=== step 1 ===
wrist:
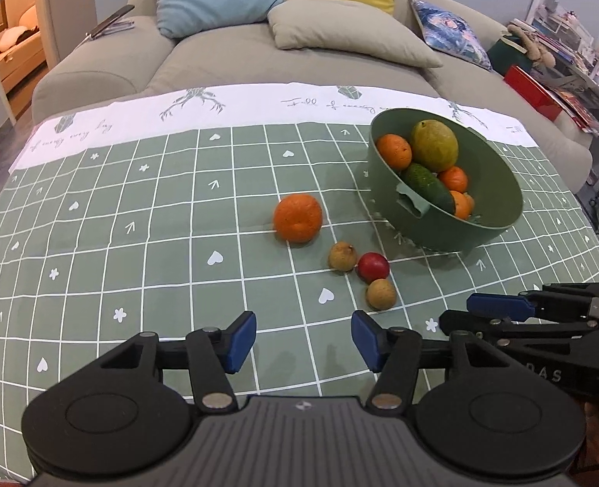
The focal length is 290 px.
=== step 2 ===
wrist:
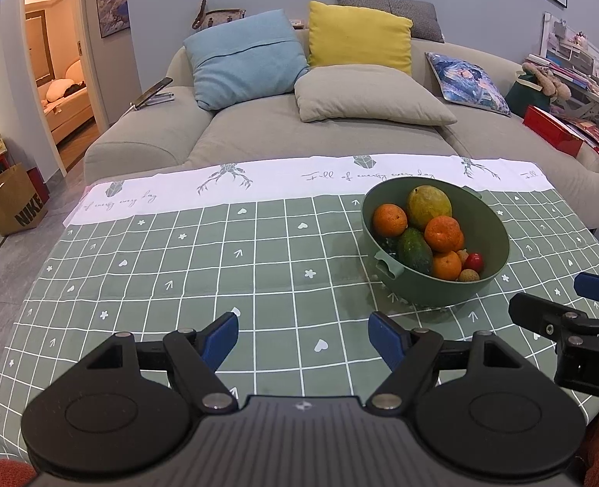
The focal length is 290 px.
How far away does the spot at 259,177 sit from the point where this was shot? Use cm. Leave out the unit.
55.0

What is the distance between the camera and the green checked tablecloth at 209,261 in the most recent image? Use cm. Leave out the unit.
39.0

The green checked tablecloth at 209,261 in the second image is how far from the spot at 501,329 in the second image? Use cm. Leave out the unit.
40.2

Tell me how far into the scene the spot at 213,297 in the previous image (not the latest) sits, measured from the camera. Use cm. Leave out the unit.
24.1

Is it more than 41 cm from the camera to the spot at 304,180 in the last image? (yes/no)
Yes

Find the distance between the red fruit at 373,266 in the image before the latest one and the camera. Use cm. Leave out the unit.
25.2

